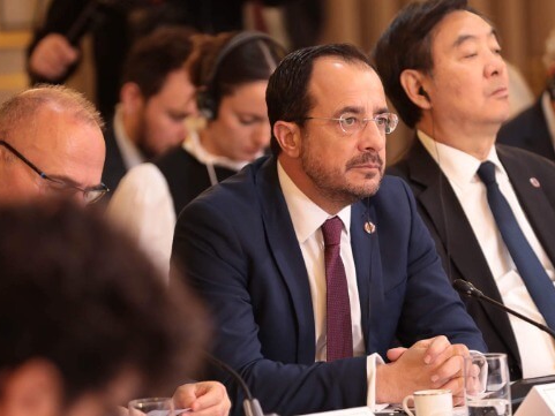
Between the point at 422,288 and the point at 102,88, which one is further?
the point at 102,88

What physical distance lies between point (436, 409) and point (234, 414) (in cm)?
91

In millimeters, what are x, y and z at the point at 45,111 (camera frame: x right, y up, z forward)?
(-459, 192, 4850)

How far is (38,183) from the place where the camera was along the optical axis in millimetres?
4776

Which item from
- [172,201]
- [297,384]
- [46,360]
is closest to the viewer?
[46,360]

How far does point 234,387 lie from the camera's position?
14.9ft

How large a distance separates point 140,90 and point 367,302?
3305mm

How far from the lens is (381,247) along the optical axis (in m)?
5.08

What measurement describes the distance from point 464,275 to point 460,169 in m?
0.38

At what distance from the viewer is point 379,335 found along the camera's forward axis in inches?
197

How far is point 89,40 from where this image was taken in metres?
10.7

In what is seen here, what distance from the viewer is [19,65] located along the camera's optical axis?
11.2m

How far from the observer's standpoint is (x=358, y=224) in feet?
16.6

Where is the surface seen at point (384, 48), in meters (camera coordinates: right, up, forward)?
(0.28, 0.41, 6.28)

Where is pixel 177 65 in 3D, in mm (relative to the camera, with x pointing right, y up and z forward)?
(-328, 468, 8012)

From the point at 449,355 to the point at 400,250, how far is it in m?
0.88

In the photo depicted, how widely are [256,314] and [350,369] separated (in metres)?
0.44

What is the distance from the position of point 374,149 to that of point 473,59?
1102 mm

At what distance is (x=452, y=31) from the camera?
6.03 meters

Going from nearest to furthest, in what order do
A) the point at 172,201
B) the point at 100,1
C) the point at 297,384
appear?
the point at 297,384 → the point at 172,201 → the point at 100,1

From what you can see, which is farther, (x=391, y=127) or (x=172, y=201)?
(x=172, y=201)

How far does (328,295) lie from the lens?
15.8ft

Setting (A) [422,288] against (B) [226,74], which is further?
(B) [226,74]
